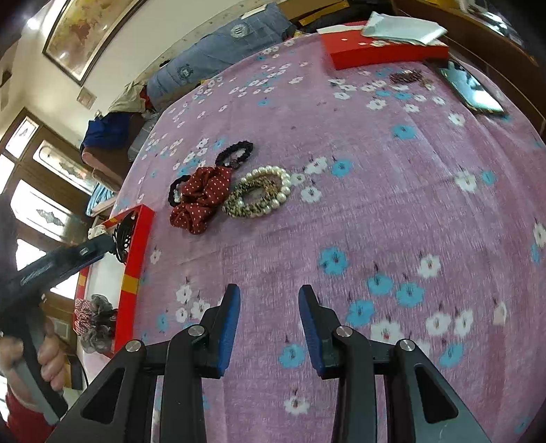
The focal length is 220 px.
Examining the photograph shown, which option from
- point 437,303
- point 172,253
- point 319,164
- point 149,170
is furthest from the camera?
point 149,170

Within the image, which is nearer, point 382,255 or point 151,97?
point 382,255

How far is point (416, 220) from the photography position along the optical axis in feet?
0.495

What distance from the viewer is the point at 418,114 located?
19.0cm

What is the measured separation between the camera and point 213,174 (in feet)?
0.865

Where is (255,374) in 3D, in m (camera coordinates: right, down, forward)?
(-0.014, 0.132, 0.151)

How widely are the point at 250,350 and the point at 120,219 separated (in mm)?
384

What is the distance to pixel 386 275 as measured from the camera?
0.145m

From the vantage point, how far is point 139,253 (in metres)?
0.292

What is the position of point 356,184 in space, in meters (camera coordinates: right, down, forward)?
(0.079, -0.036, 0.191)

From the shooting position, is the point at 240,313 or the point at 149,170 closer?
the point at 240,313

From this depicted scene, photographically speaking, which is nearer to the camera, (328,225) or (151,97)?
(328,225)

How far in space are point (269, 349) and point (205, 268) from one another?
0.115 metres

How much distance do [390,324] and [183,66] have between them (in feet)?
6.506

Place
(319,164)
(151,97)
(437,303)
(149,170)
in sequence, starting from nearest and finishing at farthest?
(437,303) < (319,164) < (149,170) < (151,97)

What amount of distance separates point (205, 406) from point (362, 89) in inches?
17.35

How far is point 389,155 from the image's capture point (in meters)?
0.188

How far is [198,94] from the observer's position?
542 mm

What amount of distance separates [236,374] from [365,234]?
0.559 feet

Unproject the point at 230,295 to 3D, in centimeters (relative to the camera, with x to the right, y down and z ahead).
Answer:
(-2.1, 3.7, 10.1)

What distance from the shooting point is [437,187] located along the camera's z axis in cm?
15.1

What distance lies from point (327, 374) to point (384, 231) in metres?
0.132

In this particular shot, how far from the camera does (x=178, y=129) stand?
47.4cm
